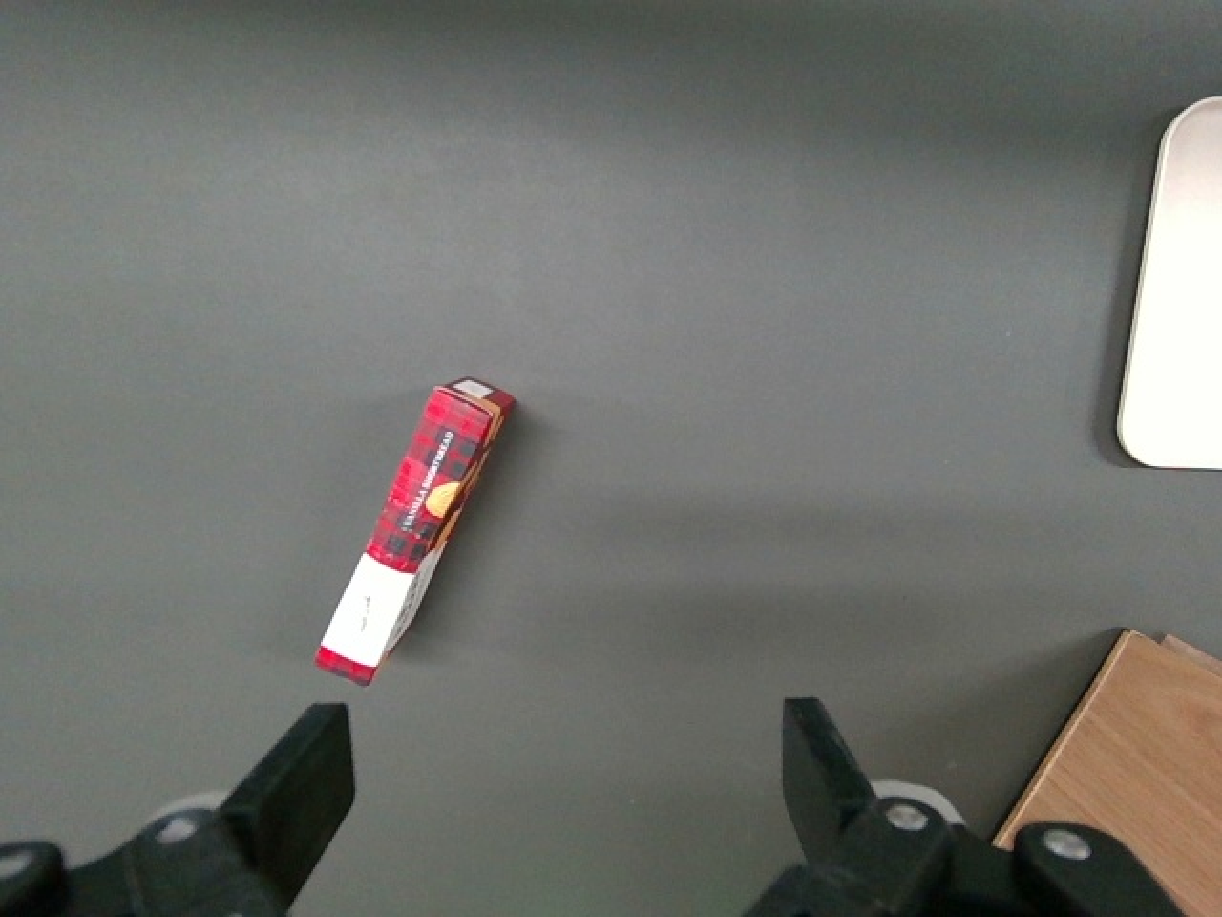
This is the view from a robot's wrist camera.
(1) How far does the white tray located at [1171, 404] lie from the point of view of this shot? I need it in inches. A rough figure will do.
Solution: Seen from the camera, the white tray located at [1171, 404] lies at a depth of 22 inches.
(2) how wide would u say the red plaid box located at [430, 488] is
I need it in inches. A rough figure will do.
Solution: From the image, the width of the red plaid box located at [430, 488] is estimated at 2 inches.
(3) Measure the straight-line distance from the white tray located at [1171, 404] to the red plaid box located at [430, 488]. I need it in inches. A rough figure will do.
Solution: The real-world distance between the white tray located at [1171, 404] and the red plaid box located at [430, 488] is approximately 22 inches.
